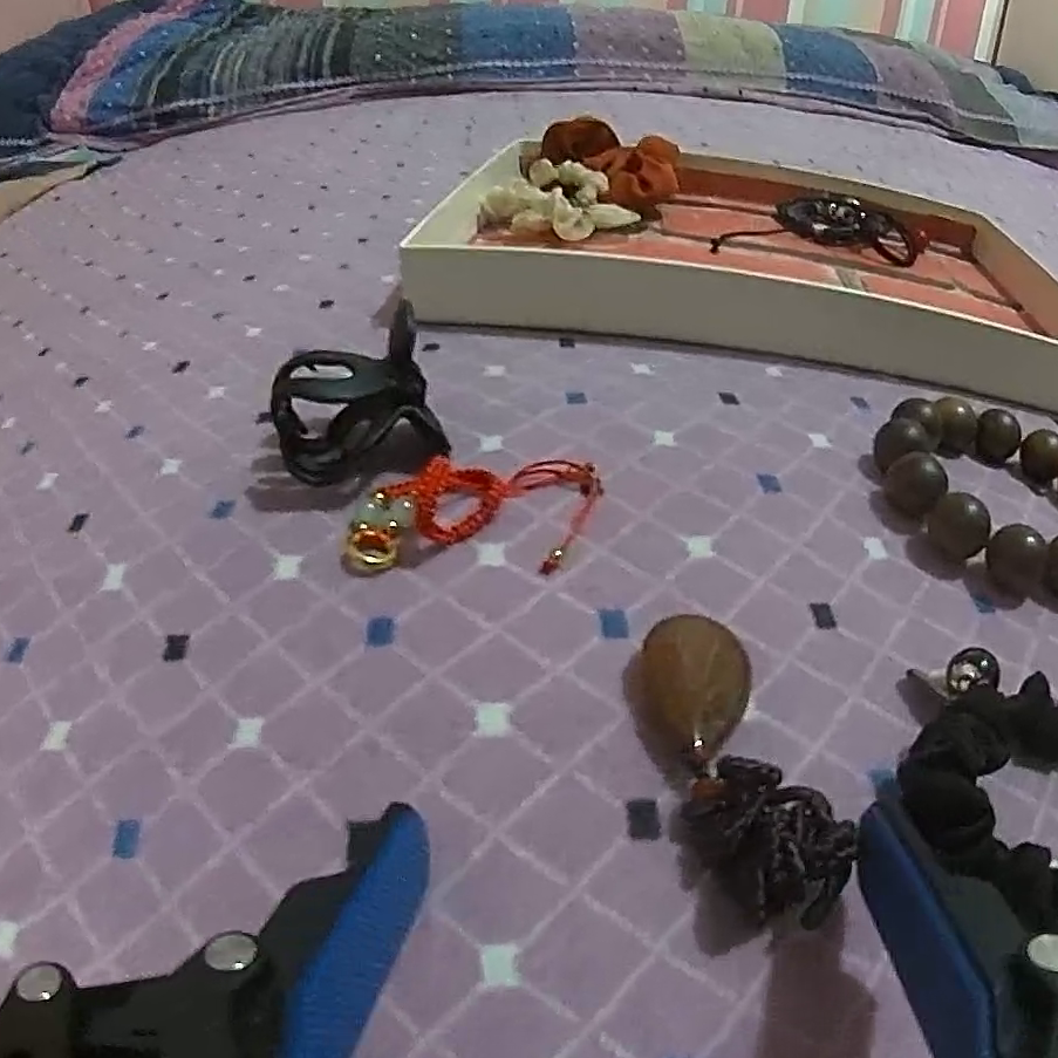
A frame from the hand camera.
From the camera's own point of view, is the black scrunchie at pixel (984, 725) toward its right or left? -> right
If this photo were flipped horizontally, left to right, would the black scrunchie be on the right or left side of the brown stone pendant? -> left
